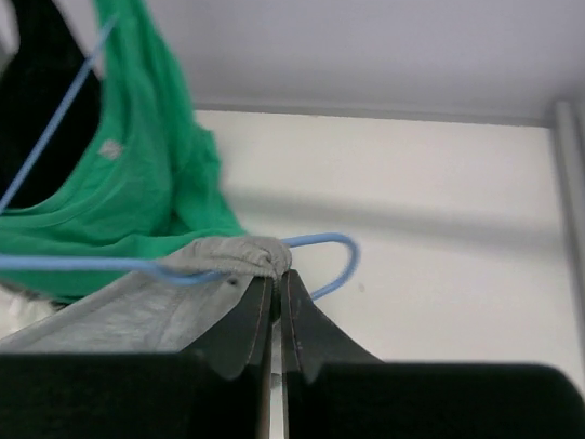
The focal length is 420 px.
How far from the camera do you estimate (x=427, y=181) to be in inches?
23.53

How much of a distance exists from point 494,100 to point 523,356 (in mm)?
372

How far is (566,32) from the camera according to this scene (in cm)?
53.6

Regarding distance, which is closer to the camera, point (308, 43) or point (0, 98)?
point (0, 98)

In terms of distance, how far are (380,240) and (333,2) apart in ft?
1.046

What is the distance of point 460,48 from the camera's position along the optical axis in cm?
58.0

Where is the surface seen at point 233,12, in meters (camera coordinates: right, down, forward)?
(-0.085, -0.294, 0.602)

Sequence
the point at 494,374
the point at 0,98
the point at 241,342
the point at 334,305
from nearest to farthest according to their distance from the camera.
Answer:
the point at 494,374, the point at 241,342, the point at 0,98, the point at 334,305

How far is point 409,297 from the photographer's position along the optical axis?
20.12 inches

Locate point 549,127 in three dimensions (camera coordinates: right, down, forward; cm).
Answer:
(37.2, -13.4, 62.0)

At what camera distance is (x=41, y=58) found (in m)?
0.403

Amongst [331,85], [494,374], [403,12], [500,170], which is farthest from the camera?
[331,85]

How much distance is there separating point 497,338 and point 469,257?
103 millimetres

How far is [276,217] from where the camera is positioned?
59.6 centimetres

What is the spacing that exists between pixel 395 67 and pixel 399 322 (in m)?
0.367

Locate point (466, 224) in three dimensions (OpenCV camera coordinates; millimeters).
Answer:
(226, 7, 554)

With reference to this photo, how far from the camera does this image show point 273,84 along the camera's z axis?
696 mm

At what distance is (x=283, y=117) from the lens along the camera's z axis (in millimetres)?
701

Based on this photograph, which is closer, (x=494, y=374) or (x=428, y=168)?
(x=494, y=374)

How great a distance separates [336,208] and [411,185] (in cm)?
11.0

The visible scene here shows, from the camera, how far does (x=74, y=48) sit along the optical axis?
439mm

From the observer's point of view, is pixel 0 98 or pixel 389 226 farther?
pixel 389 226

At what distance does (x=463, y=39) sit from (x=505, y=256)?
0.291 m
